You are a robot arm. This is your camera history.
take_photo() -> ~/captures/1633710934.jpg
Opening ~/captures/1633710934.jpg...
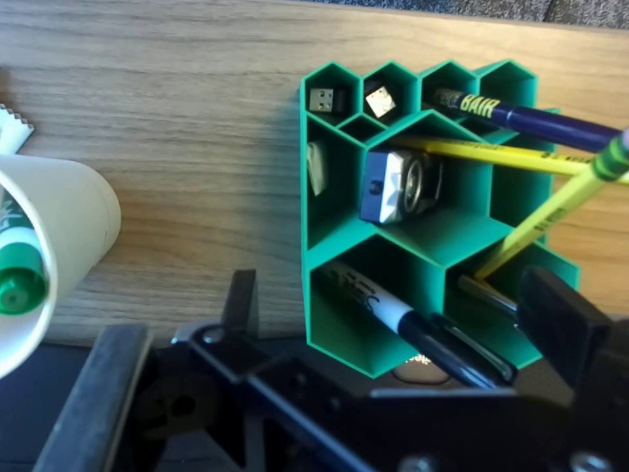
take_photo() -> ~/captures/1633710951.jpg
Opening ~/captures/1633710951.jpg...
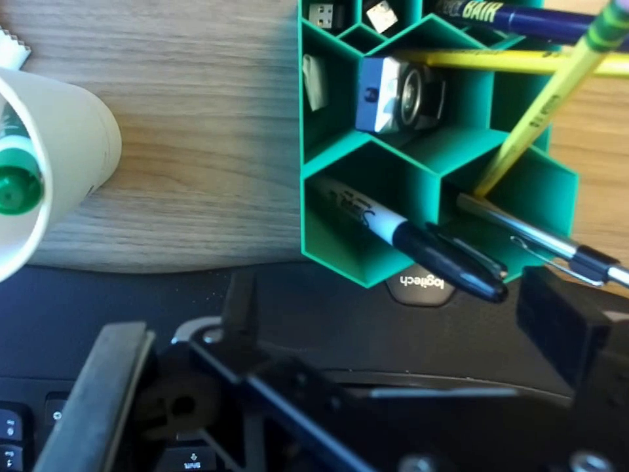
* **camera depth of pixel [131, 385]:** 9.5 cm
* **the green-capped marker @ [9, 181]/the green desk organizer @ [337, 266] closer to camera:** The green-capped marker
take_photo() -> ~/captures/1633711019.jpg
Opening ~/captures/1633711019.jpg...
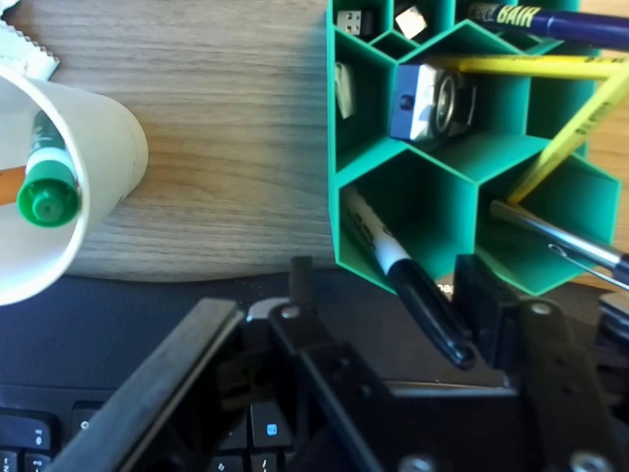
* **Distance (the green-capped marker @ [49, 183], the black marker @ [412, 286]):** 12.6 cm
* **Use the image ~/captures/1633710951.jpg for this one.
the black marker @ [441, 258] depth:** 17.1 cm
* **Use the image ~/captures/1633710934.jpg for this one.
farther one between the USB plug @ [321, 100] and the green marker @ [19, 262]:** The USB plug
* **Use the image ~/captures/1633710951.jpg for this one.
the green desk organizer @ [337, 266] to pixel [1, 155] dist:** 12.8 cm
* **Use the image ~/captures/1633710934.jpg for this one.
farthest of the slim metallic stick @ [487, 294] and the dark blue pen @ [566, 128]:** The slim metallic stick
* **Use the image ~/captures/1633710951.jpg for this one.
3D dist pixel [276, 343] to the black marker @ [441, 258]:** 12.9 cm
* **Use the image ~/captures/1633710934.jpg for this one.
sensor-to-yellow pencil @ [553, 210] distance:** 14.3 cm
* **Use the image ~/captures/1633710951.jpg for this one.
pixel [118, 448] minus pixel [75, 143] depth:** -10.8 cm
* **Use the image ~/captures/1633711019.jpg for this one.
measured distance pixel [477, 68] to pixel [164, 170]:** 16.9 cm
